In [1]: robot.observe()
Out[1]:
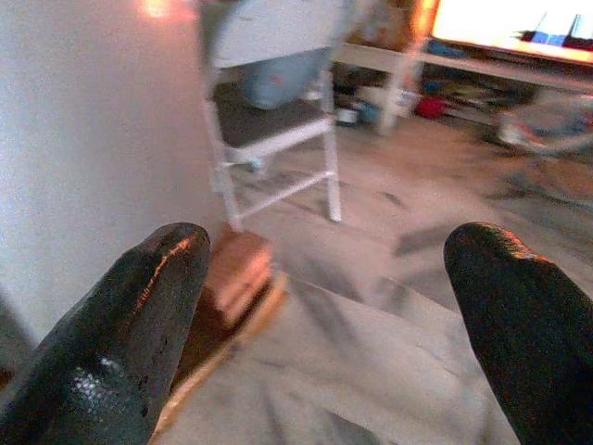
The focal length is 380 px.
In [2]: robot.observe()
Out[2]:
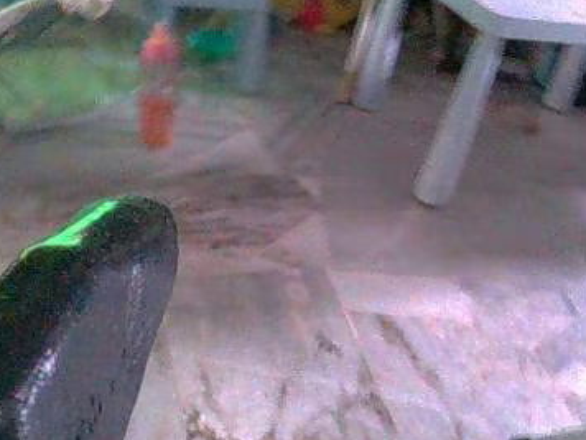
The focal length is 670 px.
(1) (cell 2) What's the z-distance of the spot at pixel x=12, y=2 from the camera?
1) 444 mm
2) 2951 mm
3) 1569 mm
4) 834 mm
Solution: 3
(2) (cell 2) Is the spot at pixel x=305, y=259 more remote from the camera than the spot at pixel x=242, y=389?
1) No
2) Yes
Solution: 2
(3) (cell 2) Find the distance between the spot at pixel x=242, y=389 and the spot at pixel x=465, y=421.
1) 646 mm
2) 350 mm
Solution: 2
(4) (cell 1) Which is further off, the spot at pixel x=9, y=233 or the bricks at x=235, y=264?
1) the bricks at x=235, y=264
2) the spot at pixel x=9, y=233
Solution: 1
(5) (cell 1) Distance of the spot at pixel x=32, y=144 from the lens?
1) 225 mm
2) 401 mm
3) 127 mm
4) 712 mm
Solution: 2
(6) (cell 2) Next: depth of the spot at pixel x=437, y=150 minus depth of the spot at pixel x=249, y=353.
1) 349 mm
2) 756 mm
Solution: 1
